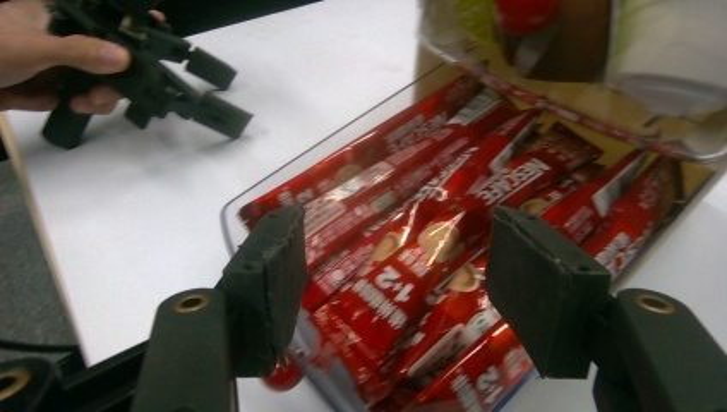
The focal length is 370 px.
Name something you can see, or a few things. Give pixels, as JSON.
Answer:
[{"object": "clear container", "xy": [249, 206]}]

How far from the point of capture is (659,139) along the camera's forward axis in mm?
113

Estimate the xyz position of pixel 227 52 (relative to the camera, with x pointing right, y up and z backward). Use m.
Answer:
(-0.149, 0.169, -0.409)

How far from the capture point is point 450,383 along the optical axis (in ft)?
0.342

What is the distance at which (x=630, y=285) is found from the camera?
197 millimetres

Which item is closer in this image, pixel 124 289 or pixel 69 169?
pixel 124 289

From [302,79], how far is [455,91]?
0.210 metres

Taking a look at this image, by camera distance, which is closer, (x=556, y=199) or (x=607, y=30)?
(x=607, y=30)

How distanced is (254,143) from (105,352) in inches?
6.63

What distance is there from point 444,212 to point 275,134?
18.8 centimetres

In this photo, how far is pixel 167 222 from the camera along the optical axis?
0.760 ft

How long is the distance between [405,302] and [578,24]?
3.86 inches

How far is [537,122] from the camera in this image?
17.3cm

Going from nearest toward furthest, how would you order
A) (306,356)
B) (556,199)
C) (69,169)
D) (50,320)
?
(306,356), (556,199), (69,169), (50,320)

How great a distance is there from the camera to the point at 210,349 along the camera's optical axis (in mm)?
54

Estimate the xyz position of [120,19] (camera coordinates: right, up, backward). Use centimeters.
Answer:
(-16.6, 12.8, -25.4)

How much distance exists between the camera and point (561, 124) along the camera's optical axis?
0.173 metres

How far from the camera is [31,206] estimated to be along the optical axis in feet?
0.816
